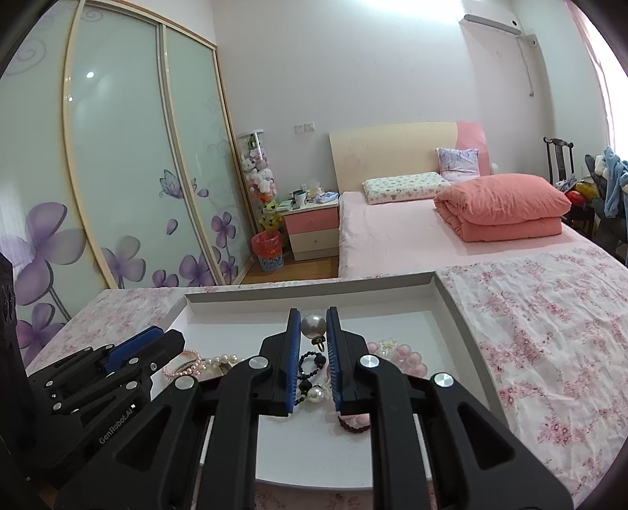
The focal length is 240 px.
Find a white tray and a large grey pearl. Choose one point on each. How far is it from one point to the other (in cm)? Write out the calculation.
White tray: at (306, 448), depth ≈ 13.1 cm
Large grey pearl: at (313, 325), depth ≈ 12.0 cm
Gap in the image plane ≈ 10.3 cm
Depth gap = 13.1 - 12.0 = 1.1 cm
Straight-line distance = √(gap in the image plane² + depth gap²) = √(10.3² + 1.1²) = 10.4 cm
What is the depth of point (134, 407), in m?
0.066
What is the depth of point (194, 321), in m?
0.296
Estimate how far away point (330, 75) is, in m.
1.700
